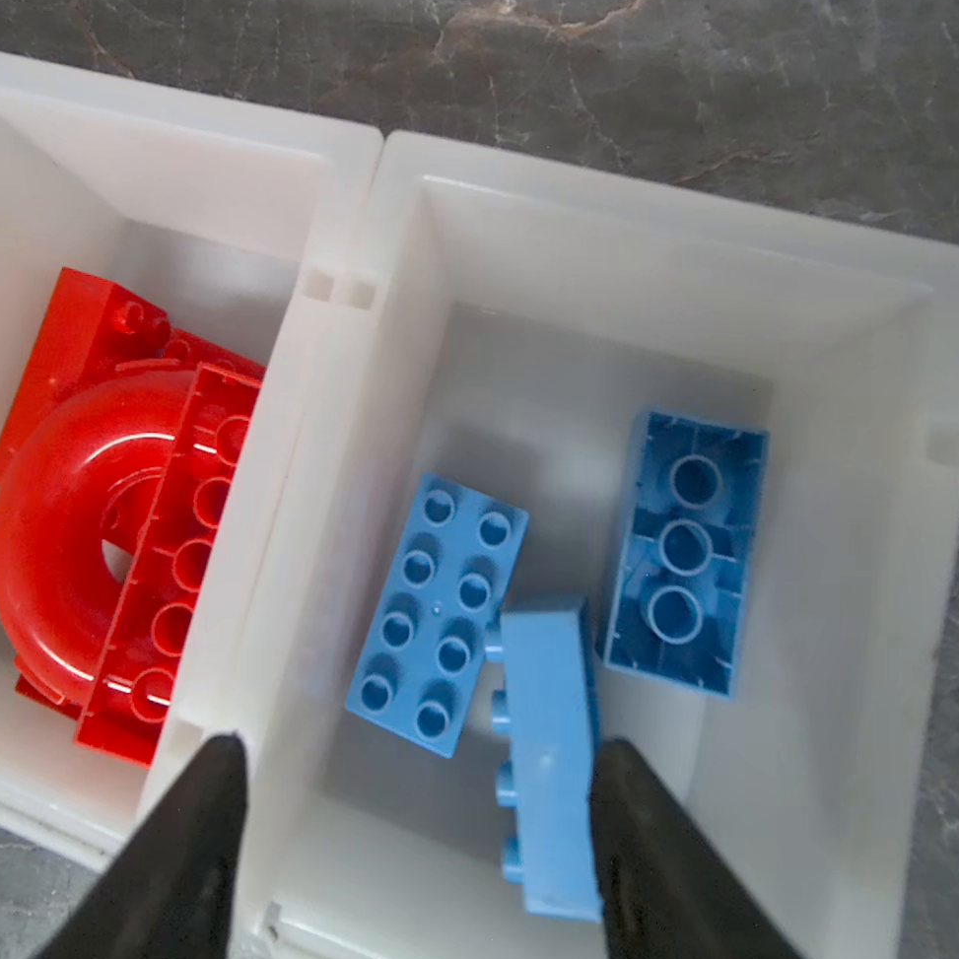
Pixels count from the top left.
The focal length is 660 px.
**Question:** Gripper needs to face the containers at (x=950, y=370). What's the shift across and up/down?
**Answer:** 9.7 centimeters right and 3.7 centimeters up, roughly.

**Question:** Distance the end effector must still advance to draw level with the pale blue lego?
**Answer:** Estimated 4.0 centimeters.

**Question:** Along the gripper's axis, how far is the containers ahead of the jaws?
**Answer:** About 4.5 centimeters.

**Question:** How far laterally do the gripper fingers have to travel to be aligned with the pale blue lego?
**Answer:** Something like 3.2 centimeters right.

